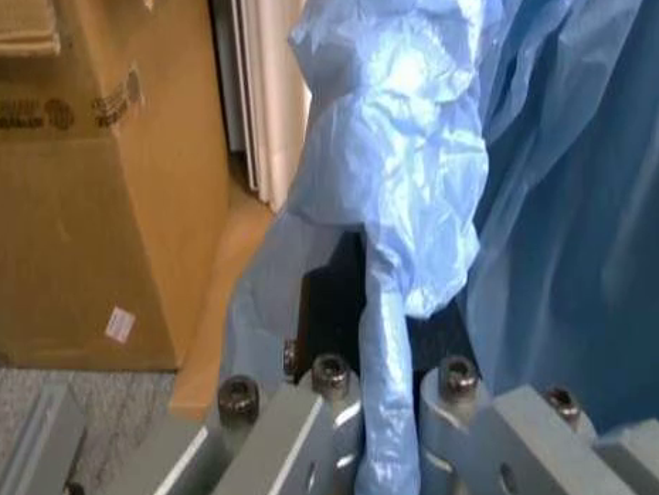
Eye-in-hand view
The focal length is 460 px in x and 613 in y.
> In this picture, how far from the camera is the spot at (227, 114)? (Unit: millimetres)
874 millimetres.
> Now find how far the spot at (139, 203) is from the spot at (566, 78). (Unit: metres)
0.476 metres.
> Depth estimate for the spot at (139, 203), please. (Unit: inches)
21.1 inches.
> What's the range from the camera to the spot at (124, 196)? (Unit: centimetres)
51.9 centimetres.
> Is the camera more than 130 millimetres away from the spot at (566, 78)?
Yes.
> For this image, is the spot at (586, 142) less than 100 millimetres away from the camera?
No.
